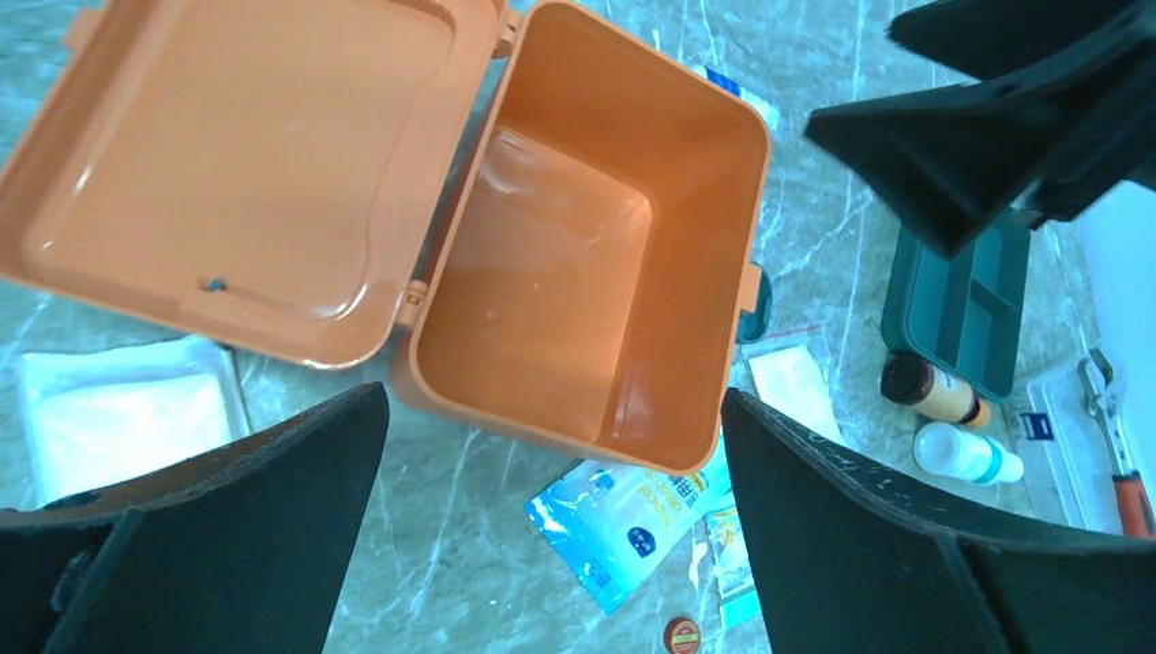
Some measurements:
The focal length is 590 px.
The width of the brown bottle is 4.1 cm.
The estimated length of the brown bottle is 11.0 cm.
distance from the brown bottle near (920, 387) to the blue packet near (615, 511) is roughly 28.8 cm
